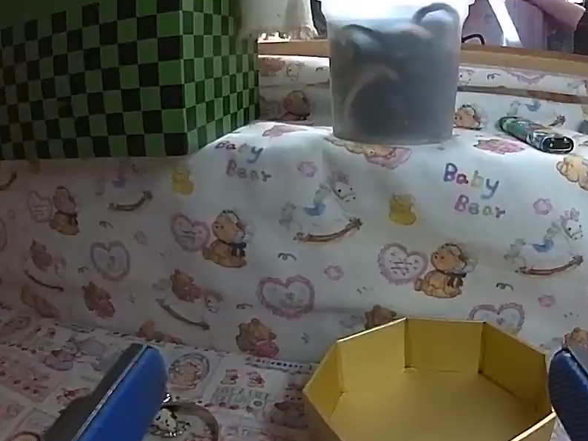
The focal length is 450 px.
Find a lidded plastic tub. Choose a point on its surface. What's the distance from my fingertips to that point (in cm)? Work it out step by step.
Where the fingertips would meet: pixel (362, 341), depth ≈ 12.9 cm
Lidded plastic tub: pixel (396, 58), depth ≈ 24.2 cm
Forward = object depth − fingertip depth = 24.2 − 12.9 = 11.3 cm
Right of the fingertips ≈ 2.0 cm
Down from the fingertips ≈ -12.4 cm
Straight-line distance = √(forward² + right² + down²) = √(11.3² + 2.0² + (-12.4)²) = 16.9 cm
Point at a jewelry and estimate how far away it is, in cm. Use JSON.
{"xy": [209, 420], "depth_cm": 23.0}
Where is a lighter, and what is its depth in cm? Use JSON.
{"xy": [536, 136], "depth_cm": 26.0}
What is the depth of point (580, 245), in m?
0.238
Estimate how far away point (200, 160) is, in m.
0.254
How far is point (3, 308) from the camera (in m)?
0.310
